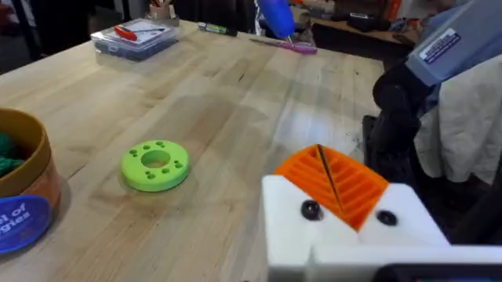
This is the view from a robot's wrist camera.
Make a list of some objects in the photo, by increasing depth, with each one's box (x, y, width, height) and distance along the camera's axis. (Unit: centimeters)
brown round container: [0, 108, 60, 100], 26.2 cm
green plastic ring: [121, 140, 69, 52], 39.8 cm
red utility knife: [114, 25, 23, 16], 67.7 cm
clear plastic box: [91, 19, 88, 42], 68.3 cm
pink scissors: [249, 38, 68, 16], 85.0 cm
pen cup: [150, 4, 20, 16], 87.5 cm
green marker: [198, 23, 40, 14], 92.0 cm

